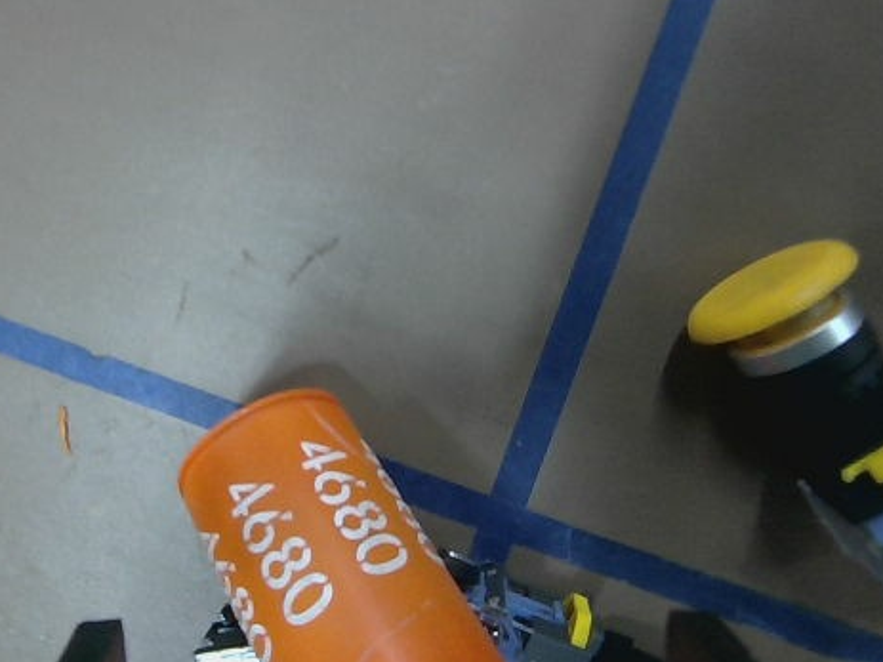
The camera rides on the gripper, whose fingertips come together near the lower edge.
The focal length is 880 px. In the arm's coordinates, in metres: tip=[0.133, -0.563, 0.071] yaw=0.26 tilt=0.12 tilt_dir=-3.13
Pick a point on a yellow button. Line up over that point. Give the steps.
Yellow button: at (796, 277)
Going straight down, the gripper lands at: (391, 602)
Offset right in the picture ≈ 0.087 m
Offset up in the picture ≈ 0.062 m
Picture right, in the arm's axes = (cos(yaw), sin(yaw)) = (cos(0.26), sin(0.26)) = (0.966, 0.257)
Picture up, in the arm's axes = (-sin(yaw), cos(yaw)) = (-0.257, 0.966)
Move = offset right × picture right + offset up × picture up = 0.087 × (0.966, 0.257) + 0.062 × (-0.257, 0.966) = (0.068, 0.082) m
New position = tip + move = (0.133, -0.563) + (0.068, 0.082) = (0.201, -0.481) m
Length of the move = √(0.068² + 0.082²) = 0.107 m
Lined up before moving (within 0.02 m)? 0.107 ≥ 0.02, so no
